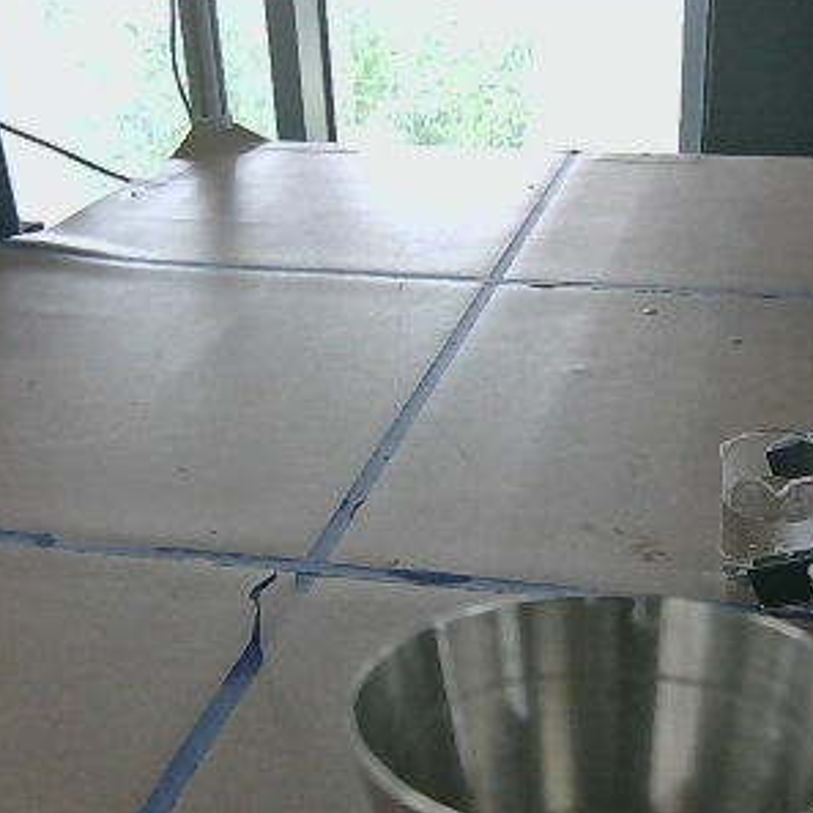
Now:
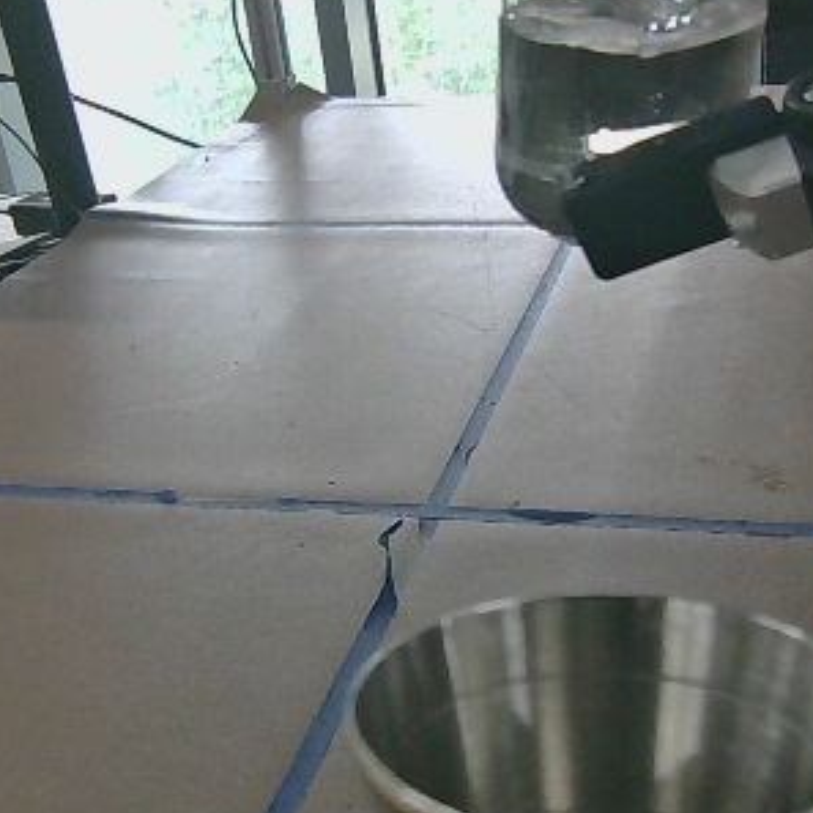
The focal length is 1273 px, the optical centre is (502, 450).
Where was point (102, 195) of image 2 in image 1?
[26, 224]
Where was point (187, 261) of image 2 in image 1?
[99, 297]
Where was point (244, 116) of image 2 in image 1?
[177, 153]
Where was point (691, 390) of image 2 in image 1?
[583, 455]
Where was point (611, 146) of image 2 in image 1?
moved
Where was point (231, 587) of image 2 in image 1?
[96, 635]
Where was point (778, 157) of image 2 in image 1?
moved
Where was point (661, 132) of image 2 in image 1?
moved
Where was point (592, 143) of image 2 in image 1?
moved
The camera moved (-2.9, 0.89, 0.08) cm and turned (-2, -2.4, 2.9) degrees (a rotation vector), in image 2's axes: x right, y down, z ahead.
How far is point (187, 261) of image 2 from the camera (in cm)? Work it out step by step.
In image 1: (99, 297)
Lens distortion: small
Corrected for the turn = (99, 297) rotated by (2, 2.4, -2.9) degrees = (147, 273)
Parallax in x = 147 - 187 = -40 px
Pixels from centre = 147 - 502 = -355 px
Depth = (focal length * move right - pixels from centre * move ahead) / parallax = (1273 * (-2.9) - (-355) * 0.08) / (-40) = (-3691.7 - (-28.4)) / (-40) = -3663.3 / (-40) = 91.6 cm
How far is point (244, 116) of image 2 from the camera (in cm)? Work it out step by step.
In image 1: (177, 153)
Lens distortion: small
Corrected for the turn = (177, 153) rotated by (2, 2.4, -2.9) degrees = (215, 125)
Parallax in x = 215 - 244 = -29 px
Pixels from centre = 215 - 502 = -287 px
Depth = (focal length * move right - pixels from centre * move ahead) / parallax = (1273 * (-2.9) - (-287) * 0.08) / (-29) = (-3691.7 - (-22.96)) / (-29) = -3668.74 / (-29) = 126.5 cm
